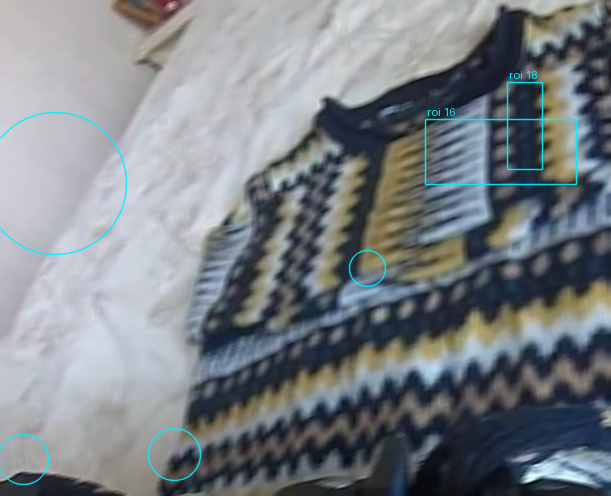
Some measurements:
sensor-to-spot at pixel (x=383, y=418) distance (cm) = 31.2
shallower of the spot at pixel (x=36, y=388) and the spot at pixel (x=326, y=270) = spot at pixel (x=326, y=270)
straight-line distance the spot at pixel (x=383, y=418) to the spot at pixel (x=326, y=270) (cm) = 12.6
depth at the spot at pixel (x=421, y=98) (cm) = 48.1
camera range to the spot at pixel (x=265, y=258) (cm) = 48.9
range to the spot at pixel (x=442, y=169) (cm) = 39.3
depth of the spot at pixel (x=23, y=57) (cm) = 173.3
